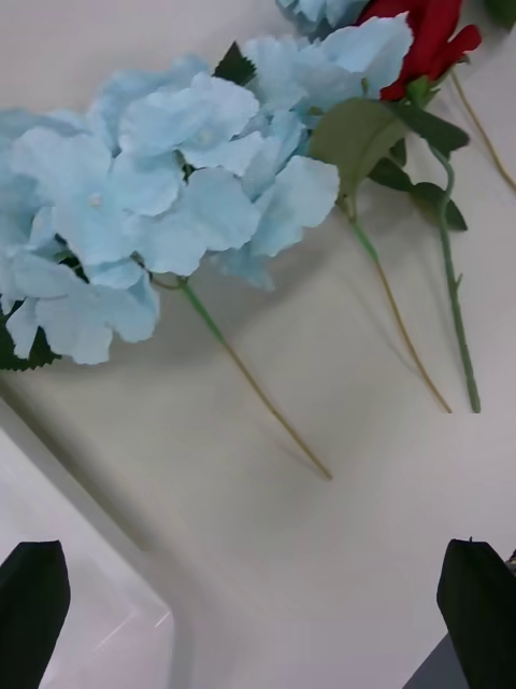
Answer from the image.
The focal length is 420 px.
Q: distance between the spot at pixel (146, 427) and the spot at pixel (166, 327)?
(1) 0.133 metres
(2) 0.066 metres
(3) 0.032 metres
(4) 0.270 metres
(2) 0.066 metres
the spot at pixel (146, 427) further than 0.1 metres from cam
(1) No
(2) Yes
(2) Yes
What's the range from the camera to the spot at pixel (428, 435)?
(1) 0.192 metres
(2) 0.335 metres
(2) 0.335 metres
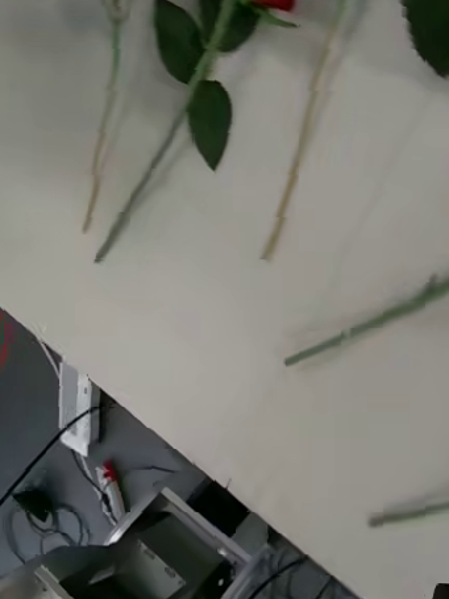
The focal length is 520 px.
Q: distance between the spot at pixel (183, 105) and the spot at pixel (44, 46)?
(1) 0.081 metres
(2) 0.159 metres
(2) 0.159 metres
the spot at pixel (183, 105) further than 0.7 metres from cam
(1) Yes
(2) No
(2) No
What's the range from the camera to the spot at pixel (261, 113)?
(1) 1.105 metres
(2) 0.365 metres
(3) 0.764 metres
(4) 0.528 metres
(2) 0.365 metres
